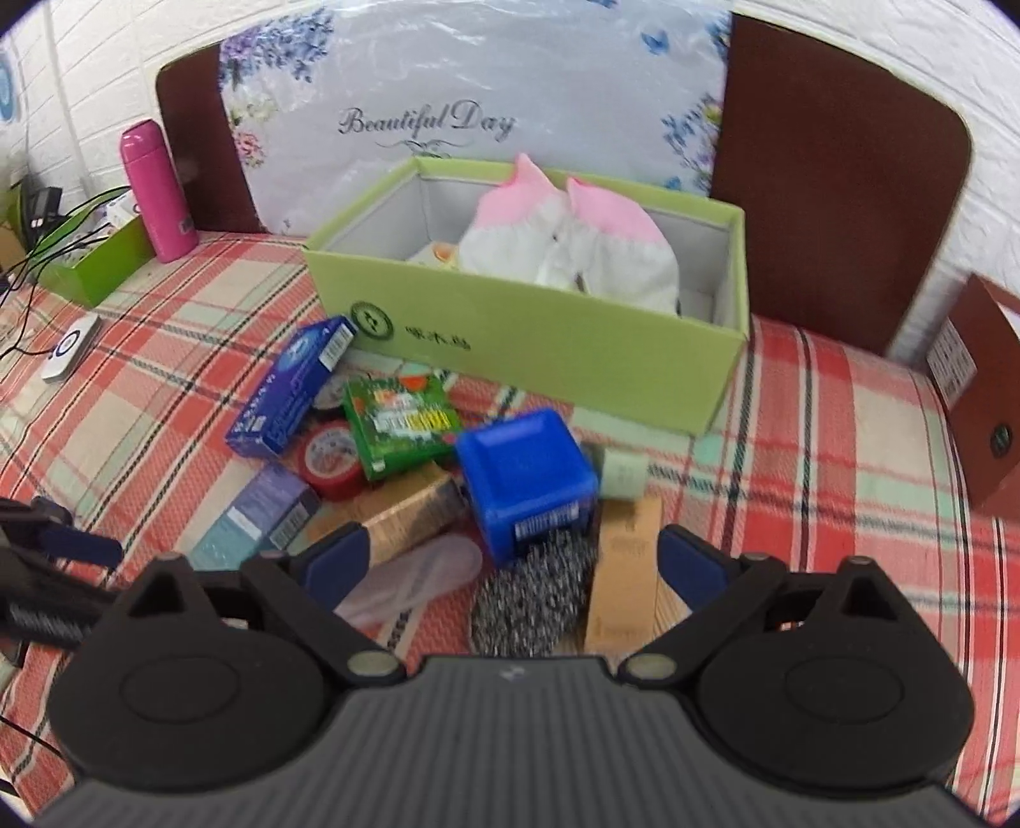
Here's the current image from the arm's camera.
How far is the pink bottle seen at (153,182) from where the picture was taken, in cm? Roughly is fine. 41 cm or so.
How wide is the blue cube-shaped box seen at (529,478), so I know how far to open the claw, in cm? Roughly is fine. Around 6 cm, I'd say.
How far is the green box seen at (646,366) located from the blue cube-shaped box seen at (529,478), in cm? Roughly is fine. Estimated: 10 cm.
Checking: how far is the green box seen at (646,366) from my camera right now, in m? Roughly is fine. Somewhere near 0.25 m.
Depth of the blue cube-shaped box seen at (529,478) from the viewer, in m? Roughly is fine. Around 0.21 m.
